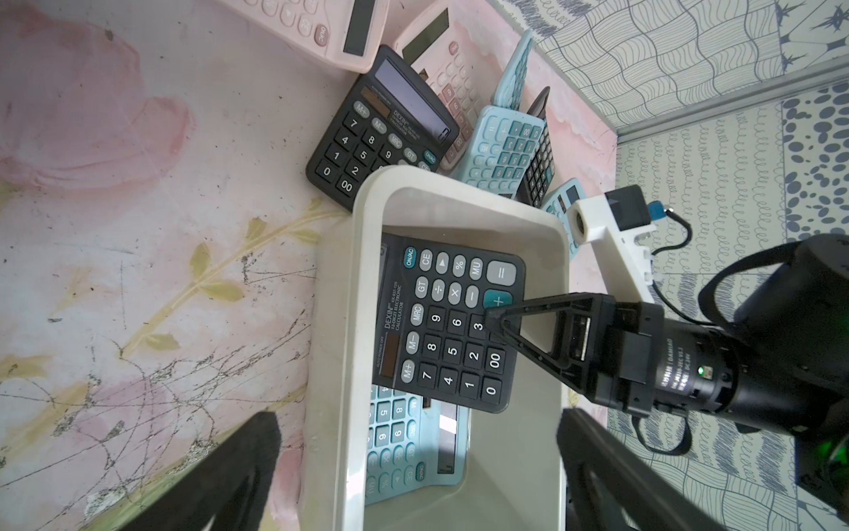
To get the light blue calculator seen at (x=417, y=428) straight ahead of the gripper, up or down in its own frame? Down.
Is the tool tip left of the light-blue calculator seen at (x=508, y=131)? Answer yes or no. Yes.
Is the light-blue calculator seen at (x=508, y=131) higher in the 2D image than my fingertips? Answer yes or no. Yes.
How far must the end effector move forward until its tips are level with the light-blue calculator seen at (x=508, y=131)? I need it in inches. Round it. 12 inches.
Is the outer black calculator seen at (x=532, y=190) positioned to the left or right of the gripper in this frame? Right.
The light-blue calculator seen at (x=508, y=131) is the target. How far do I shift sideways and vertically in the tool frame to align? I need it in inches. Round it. 4 inches right and 2 inches up.
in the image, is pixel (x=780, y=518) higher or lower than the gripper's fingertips Lower.
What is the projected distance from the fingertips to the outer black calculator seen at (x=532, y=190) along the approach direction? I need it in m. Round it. 0.39 metres.
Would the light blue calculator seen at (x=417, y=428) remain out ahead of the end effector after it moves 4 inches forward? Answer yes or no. Yes.
